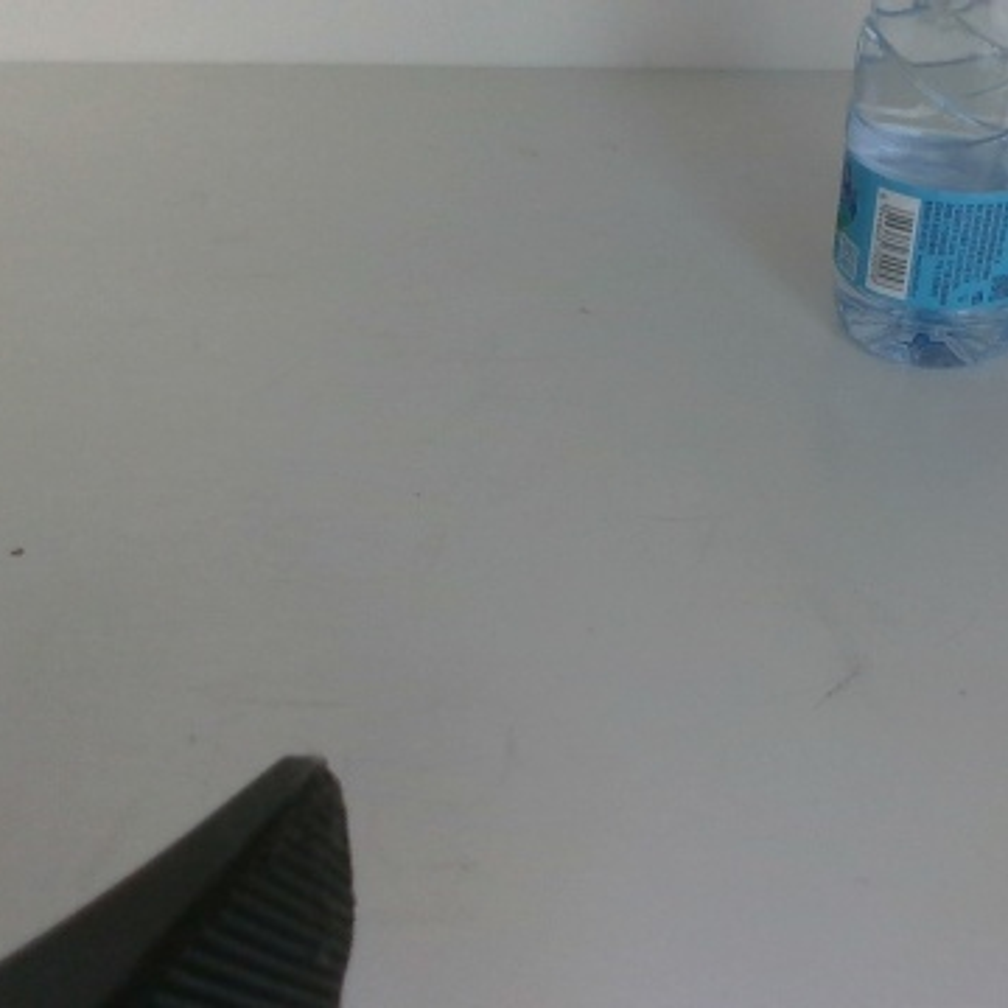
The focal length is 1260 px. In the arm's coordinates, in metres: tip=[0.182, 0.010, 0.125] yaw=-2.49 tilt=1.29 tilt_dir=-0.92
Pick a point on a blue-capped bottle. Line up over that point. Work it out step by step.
Blue-capped bottle: pixel (967, 85)
Where the gripper would land: below the image
Gap right in the image ≈ 0.077 m
Gap up in the image ≈ 0.266 m
Image right, in the arm's axes = (cos(yaw), sin(yaw)) = (cos(-2.49), sin(-2.49)) = (-0.795, -0.606)
Image up, in the arm's axes = (-sin(yaw), cos(yaw)) = (0.606, -0.795)
Move = gap right × image right + gap up × image up = 0.077 × (-0.795, -0.606) + 0.266 × (0.606, -0.795) = (0.100, -0.258) m
Goal = tip + move = (0.182, 0.010) + (0.100, -0.258) = (0.282, -0.248) m
Distance to move = √(0.100² + (-0.258)²) = 0.277 m
Lined up to begin with (within 0.02 m)? 0.277 ≥ 0.02, so no
